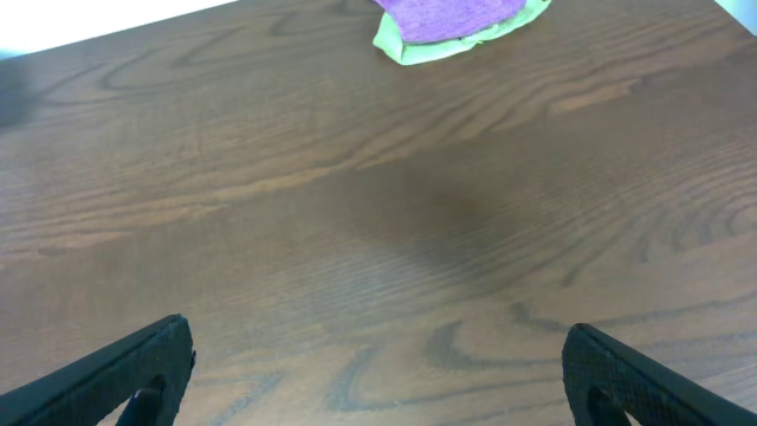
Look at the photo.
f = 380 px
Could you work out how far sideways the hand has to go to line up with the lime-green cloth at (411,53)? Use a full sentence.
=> Centering the tool tip on the lime-green cloth at (411,53) calls for a sideways translation of 0.041 metres to the right.
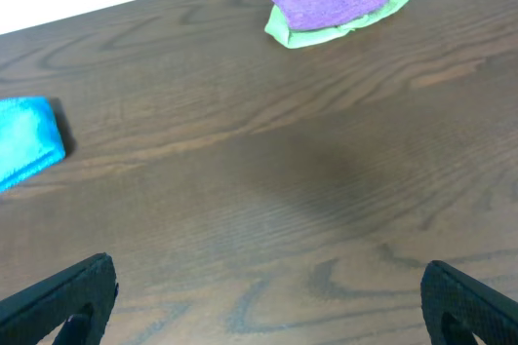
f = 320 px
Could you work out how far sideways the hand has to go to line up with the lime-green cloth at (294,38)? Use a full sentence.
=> Centering the tool tip on the lime-green cloth at (294,38) calls for a sideways translation of 0.039 metres to the right.
